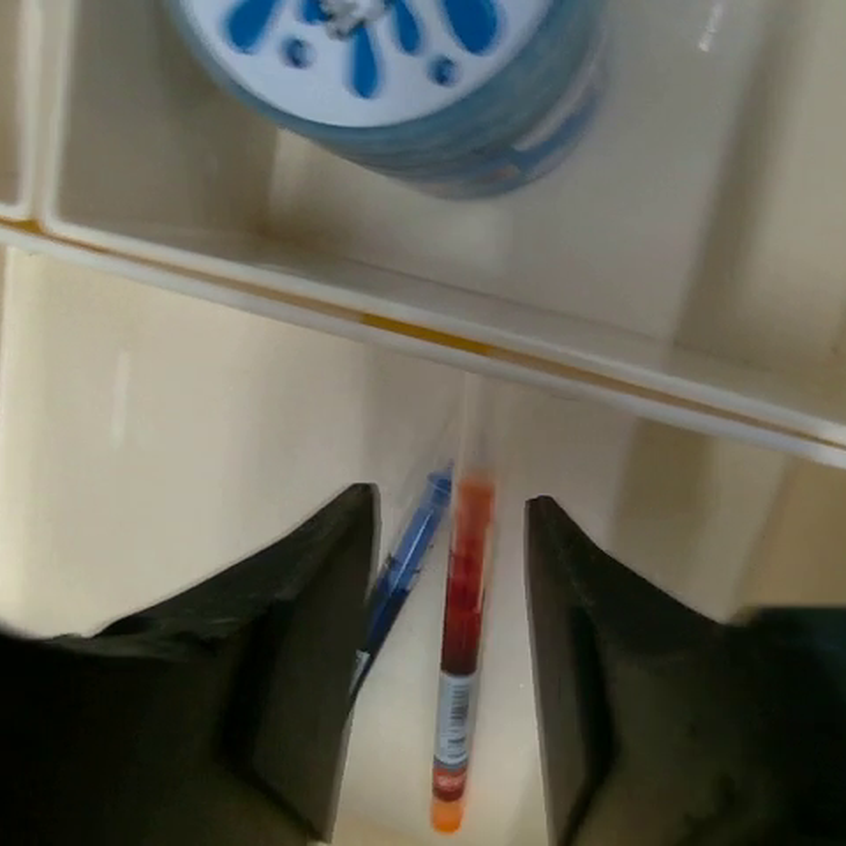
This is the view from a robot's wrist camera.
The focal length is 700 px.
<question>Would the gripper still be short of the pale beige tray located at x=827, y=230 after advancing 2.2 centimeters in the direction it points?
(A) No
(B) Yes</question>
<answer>(B)</answer>
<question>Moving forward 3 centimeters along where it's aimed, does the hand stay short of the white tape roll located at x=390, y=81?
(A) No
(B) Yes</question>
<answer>(A)</answer>
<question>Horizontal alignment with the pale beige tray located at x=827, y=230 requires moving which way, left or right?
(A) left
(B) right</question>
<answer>(B)</answer>
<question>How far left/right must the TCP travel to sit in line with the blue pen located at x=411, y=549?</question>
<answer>left: 1 centimeter</answer>
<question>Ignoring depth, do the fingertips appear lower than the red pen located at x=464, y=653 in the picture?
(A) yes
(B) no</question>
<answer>(B)</answer>
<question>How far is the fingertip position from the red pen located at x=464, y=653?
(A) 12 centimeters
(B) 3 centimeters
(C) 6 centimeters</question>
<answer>(C)</answer>
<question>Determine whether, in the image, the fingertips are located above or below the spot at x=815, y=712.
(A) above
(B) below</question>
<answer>(A)</answer>
